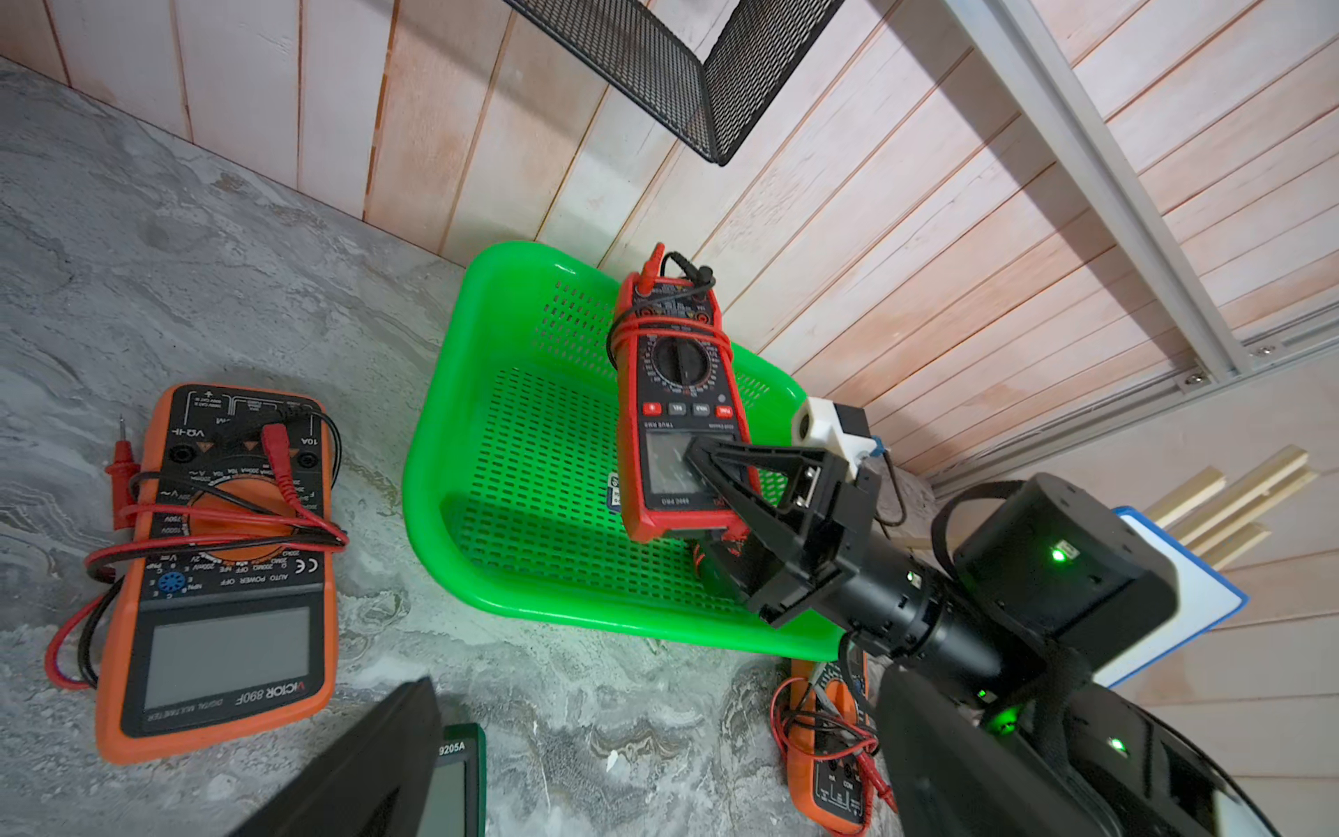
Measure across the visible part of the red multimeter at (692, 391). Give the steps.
Real span ≈ 7.2 cm
Endpoints: (619, 396), (736, 388)
Span in the image = √((736 − 619)² + (396 − 388)²) = 117 px
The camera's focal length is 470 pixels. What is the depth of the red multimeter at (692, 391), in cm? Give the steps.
Distance from the camera = focal length × real span / span in the image = 470 × 7.2 / 117 = 28.9 cm
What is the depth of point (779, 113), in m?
0.368
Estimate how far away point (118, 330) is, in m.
0.281
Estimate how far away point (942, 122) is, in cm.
37.5
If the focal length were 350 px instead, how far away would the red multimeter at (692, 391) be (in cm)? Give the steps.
Distance from the camera = focal length × real span / span in the image = 350 × 7.2 / 117 = 21.5 cm
